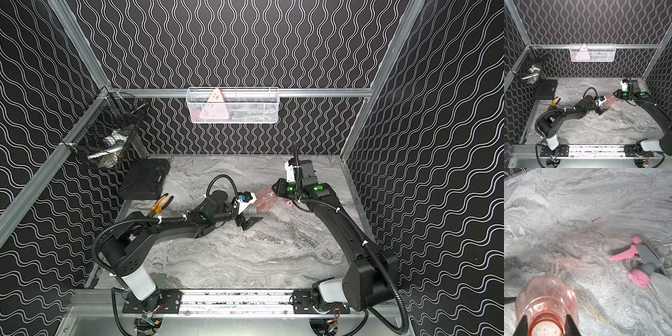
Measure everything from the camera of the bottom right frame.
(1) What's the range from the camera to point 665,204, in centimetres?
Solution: Roughly 30.3 centimetres.
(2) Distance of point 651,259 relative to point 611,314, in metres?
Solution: Roughly 0.125 metres.
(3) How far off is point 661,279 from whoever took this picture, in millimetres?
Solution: Roughly 277 millimetres.
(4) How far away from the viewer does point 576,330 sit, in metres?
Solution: Roughly 0.077 metres.
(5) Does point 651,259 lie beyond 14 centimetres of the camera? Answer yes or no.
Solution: Yes.
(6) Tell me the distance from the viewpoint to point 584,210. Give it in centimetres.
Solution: Roughly 33.3 centimetres.
